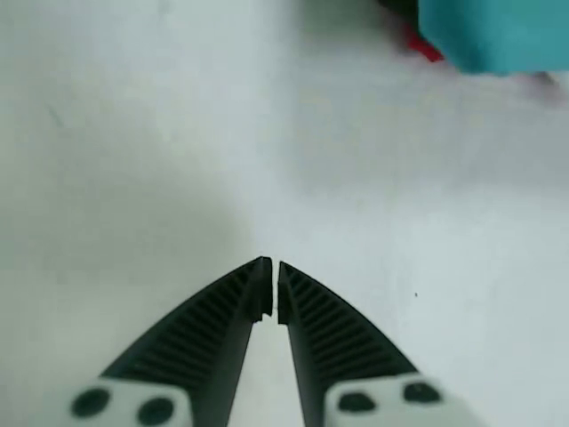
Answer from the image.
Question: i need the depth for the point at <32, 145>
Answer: It's about 0.144 metres away.

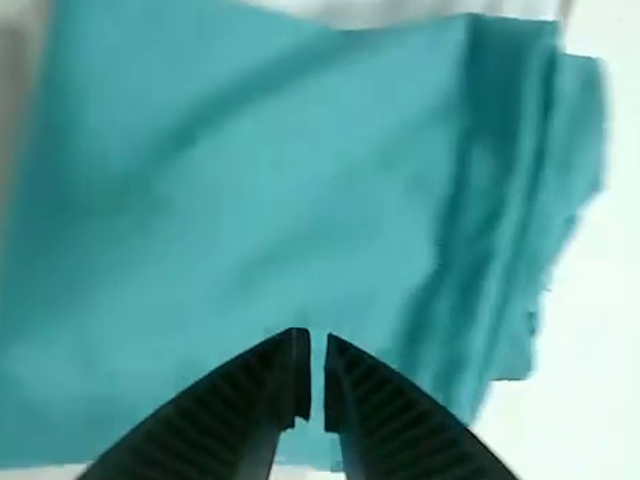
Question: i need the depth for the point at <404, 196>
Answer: It's about 0.193 metres away.

